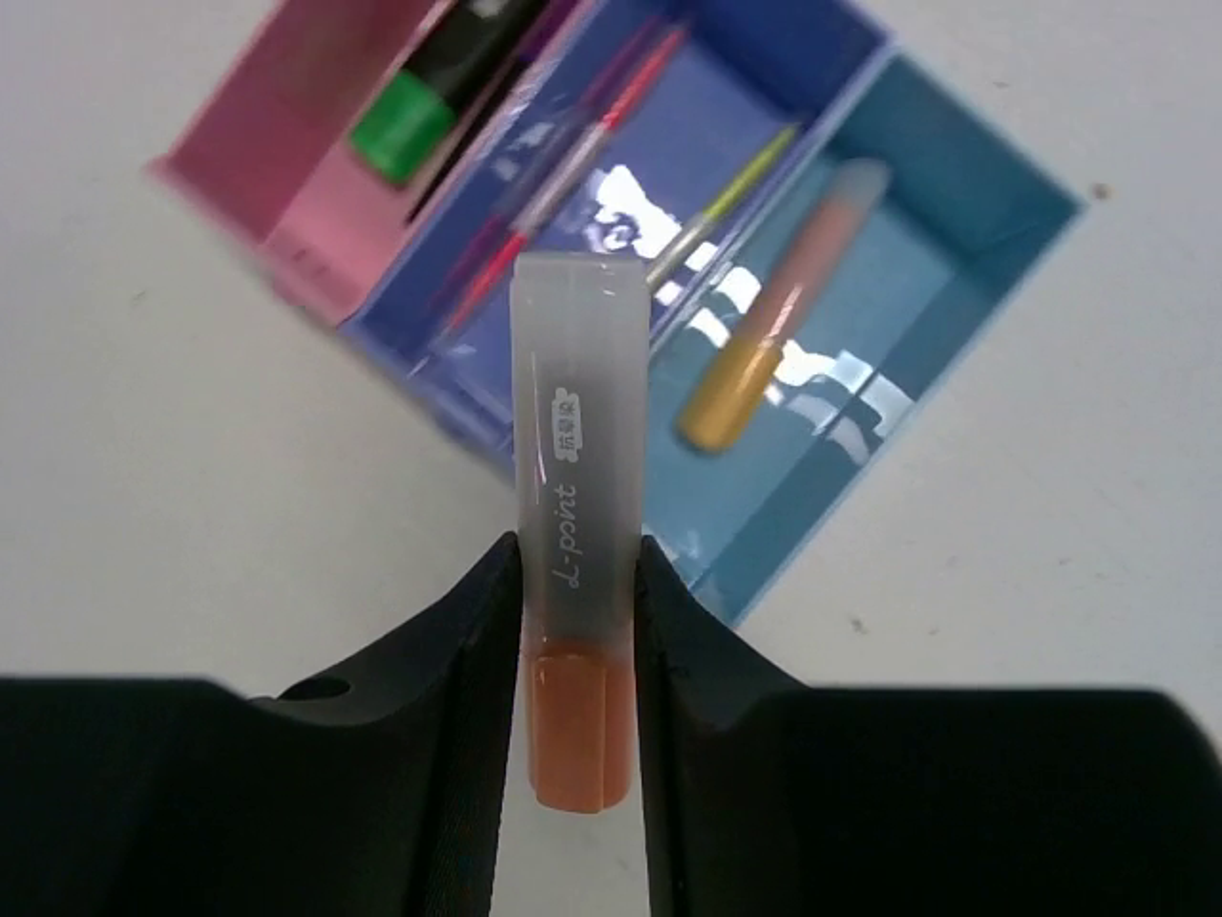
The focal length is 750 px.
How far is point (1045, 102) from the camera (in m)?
0.278
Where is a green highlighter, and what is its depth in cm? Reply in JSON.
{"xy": [411, 119], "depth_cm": 26.6}
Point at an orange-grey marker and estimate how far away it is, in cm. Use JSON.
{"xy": [573, 516], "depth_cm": 13.2}
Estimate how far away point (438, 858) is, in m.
0.074
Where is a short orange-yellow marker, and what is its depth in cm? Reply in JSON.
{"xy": [774, 316], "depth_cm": 27.4}
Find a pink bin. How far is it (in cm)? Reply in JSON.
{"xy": [287, 191], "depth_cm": 27.5}
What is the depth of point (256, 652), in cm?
30.5
